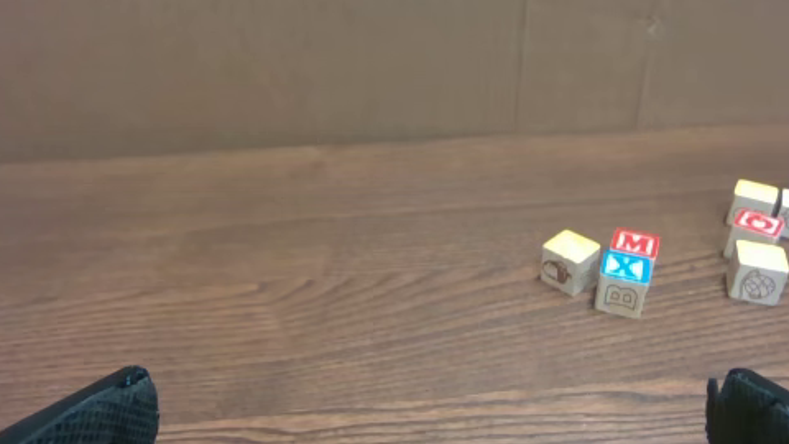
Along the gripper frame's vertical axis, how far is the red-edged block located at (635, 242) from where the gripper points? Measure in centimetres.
down by 11.4

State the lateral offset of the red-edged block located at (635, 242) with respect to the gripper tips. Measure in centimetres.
right by 14.6

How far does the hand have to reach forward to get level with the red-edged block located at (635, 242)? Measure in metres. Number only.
0.255

